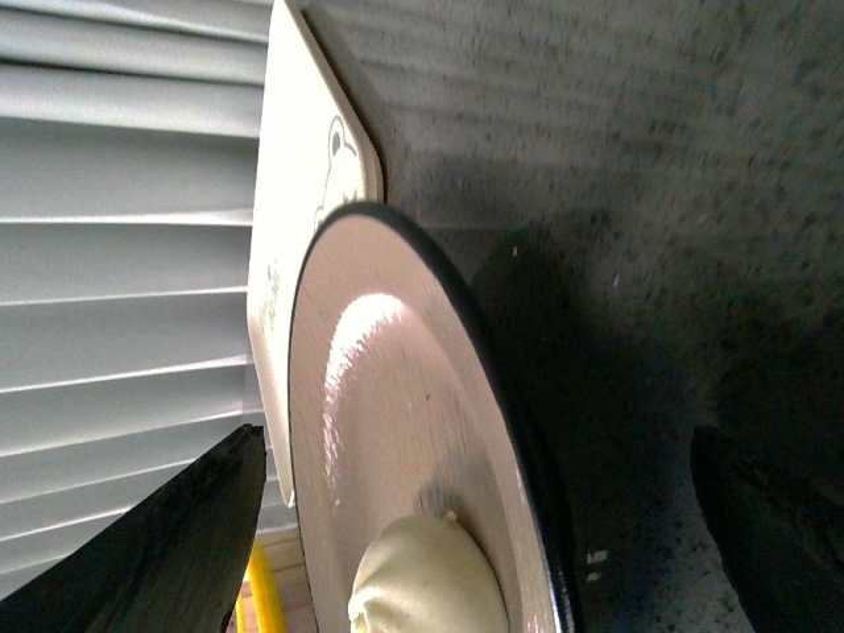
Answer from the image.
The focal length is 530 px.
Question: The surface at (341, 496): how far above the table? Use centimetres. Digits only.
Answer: 3.2

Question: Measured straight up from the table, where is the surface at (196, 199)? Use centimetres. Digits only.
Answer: 6.4

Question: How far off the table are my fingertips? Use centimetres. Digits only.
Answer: 5.7

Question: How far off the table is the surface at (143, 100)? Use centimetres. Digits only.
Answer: 10.8

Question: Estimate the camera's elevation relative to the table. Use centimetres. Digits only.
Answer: 10.8

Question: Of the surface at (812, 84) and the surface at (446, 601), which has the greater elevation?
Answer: surface at (446, 601)

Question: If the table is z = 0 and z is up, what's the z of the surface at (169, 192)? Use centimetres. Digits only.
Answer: 8.9

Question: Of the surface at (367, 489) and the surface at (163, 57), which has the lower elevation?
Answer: surface at (367, 489)

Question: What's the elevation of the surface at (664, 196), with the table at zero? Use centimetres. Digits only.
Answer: 0.0

